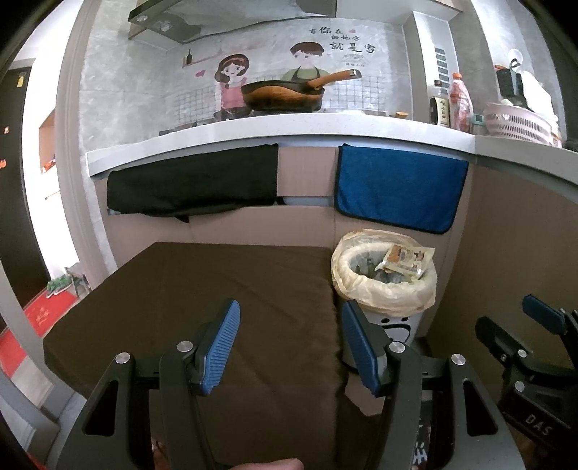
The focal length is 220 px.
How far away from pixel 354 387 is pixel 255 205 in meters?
0.544

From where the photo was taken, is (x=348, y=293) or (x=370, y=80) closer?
(x=348, y=293)

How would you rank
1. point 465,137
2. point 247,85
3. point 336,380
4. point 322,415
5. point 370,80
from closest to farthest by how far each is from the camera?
point 322,415 < point 336,380 < point 465,137 < point 247,85 < point 370,80

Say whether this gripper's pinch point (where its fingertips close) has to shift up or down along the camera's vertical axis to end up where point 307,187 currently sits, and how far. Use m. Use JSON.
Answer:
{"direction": "up", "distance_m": 0.176}

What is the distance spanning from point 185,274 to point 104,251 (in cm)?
60.7

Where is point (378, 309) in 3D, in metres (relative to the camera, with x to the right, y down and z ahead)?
(0.169, 0.125, 0.384)

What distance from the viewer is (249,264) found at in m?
0.526

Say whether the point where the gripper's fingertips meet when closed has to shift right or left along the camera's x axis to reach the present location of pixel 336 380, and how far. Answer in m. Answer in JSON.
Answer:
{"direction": "right", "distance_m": 0.062}

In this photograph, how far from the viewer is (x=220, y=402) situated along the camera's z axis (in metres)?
0.213

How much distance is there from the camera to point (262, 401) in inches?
8.59

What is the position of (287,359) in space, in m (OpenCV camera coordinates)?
(-0.003, 0.163, 0.280)

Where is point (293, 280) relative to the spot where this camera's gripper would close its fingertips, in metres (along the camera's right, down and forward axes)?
(0.008, 0.044, 0.331)

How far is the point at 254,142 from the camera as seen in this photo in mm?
519

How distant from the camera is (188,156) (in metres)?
0.540

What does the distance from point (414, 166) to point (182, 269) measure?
0.636 metres

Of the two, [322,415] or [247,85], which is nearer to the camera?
[322,415]

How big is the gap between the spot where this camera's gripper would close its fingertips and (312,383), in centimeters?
18.6

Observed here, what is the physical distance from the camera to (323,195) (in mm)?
549

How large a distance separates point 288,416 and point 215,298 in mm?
268

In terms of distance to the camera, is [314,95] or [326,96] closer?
[314,95]

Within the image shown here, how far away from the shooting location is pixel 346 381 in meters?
0.257

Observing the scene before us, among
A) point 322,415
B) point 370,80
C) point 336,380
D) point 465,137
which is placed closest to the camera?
point 322,415

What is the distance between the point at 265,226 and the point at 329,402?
0.475 m

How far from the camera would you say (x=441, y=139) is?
0.408 metres

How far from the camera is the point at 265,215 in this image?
0.596 m

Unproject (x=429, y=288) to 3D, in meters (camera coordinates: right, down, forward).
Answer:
(0.281, 0.091, 0.376)

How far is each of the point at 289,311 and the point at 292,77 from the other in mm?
1049
